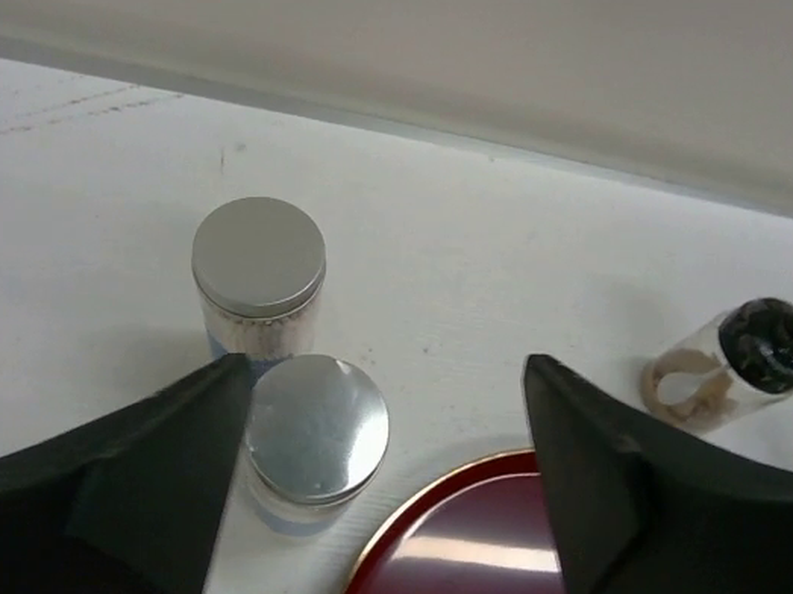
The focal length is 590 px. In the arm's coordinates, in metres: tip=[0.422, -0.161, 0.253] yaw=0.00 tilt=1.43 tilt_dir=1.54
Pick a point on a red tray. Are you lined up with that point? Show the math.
Red tray: at (457, 578)
Where the gripper would land if it went straight down: (336, 466)
Offset right in the image ≈ 0.093 m
Offset up in the image ≈ -0.021 m
Image right, in the arm's axes = (cos(yaw), sin(yaw)) = (cos(0.00), sin(0.00)) = (1.000, 0.000)
Image up, in the arm's axes = (-sin(yaw), cos(yaw)) = (0.000, 1.000)
Move = offset right × image right + offset up × image up = 0.093 × (1.000, 0.000) + (-0.021) × (0.000, 1.000) = (0.093, -0.021) m
Target = tip + move = (0.422, -0.161) + (0.093, -0.021) = (0.515, -0.182) m
Length of the move = √(0.093² + (-0.021)²) = 0.095 m
Lined up (within 0.02 m)? 0.095 ≥ 0.02, so no
